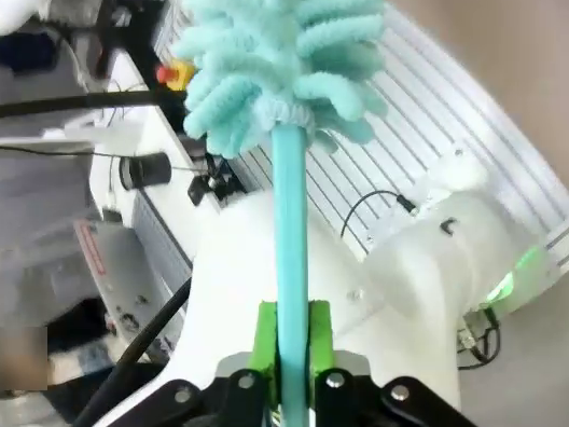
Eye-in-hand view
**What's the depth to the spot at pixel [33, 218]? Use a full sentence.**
The distance between the lens and the spot at pixel [33, 218] is 290.6 centimeters.

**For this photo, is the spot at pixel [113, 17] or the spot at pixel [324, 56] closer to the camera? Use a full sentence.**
From the camera's viewpoint, the closer of the spot at pixel [113, 17] and the spot at pixel [324, 56] is the spot at pixel [324, 56].

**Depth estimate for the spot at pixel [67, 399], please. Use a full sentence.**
The depth of the spot at pixel [67, 399] is 115.0 centimeters.

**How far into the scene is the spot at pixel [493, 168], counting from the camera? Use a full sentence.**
The camera's distance to the spot at pixel [493, 168] comes out to 47.5 centimeters.

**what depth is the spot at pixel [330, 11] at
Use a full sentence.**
From the viewpoint of this photo, the spot at pixel [330, 11] is 10.9 centimeters away.

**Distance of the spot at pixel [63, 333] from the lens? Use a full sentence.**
The spot at pixel [63, 333] is at a depth of 134.4 centimeters.

